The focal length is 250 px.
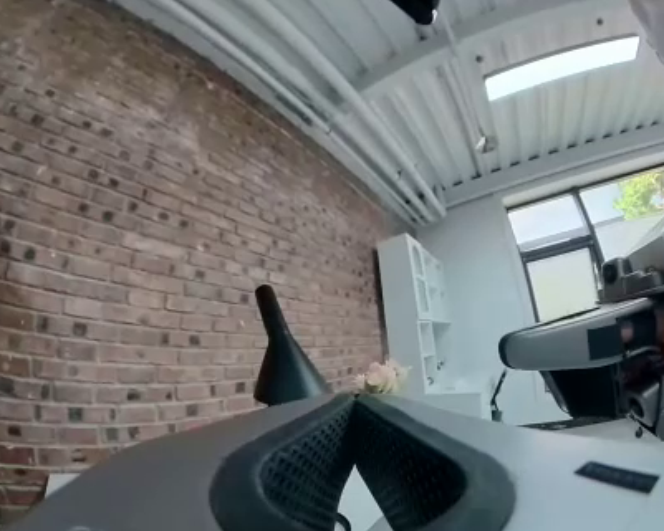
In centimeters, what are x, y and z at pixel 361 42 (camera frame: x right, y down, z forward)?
(16.9, -148.4, 134.1)

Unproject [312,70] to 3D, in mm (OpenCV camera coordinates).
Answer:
(-156, -1344, 1487)

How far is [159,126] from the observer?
839mm

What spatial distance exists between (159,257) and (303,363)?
25.97 inches

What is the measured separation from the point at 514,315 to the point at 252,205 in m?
2.522

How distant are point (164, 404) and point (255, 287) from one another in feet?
1.846

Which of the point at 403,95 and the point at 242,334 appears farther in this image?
the point at 403,95

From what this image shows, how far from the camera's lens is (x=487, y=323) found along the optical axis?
2248 millimetres

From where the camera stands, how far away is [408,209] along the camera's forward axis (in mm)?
2651

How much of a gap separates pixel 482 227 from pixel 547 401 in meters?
1.955

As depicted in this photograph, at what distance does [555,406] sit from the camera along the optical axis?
64.97 inches

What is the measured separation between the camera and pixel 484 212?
2.581 m

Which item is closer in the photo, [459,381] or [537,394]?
[459,381]

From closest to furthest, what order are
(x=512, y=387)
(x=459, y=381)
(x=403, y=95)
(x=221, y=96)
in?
(x=221, y=96) → (x=459, y=381) → (x=403, y=95) → (x=512, y=387)

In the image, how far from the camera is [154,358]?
2.212ft

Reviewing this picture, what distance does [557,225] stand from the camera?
226.1 centimetres

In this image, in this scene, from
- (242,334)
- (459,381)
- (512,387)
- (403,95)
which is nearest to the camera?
(242,334)

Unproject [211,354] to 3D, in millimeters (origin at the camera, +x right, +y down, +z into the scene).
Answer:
(-432, 314, 824)

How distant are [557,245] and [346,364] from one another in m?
2.717

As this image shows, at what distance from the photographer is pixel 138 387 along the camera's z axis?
60.9 centimetres

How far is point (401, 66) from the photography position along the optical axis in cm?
134.2

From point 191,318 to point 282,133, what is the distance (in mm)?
1209
